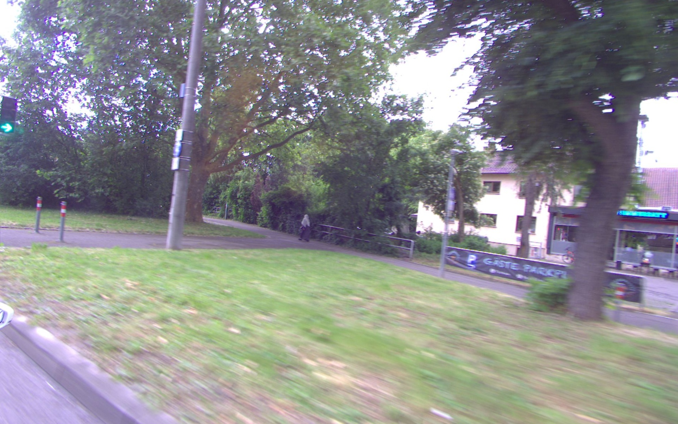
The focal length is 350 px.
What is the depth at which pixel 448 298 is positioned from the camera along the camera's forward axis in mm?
7070

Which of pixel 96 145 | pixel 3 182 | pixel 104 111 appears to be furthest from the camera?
pixel 104 111

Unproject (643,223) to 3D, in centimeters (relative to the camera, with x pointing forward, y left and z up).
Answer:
(2299, -2000, -10)

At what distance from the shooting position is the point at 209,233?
1640 centimetres

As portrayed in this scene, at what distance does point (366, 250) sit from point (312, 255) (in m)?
7.73

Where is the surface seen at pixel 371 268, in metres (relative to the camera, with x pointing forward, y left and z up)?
(10.41, -0.93, -1.35)

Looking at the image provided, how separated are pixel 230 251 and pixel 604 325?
944 centimetres

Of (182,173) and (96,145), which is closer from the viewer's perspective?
(182,173)

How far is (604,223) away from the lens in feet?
22.4

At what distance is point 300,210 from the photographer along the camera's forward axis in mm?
24922

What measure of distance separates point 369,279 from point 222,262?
142 inches

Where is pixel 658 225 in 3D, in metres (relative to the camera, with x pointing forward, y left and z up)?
(22.56, -20.58, -0.26)

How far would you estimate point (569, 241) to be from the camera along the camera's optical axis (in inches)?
1010

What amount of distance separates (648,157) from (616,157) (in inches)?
46.5

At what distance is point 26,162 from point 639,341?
22.7m

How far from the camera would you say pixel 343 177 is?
72.4 feet

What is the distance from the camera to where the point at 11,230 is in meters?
9.74

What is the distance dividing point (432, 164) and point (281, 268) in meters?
15.5

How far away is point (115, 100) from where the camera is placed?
20.1 meters

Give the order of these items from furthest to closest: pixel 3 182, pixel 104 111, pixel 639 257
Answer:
1. pixel 639 257
2. pixel 104 111
3. pixel 3 182

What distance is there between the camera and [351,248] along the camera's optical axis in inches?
794

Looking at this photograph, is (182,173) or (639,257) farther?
(639,257)

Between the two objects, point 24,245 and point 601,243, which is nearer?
point 601,243
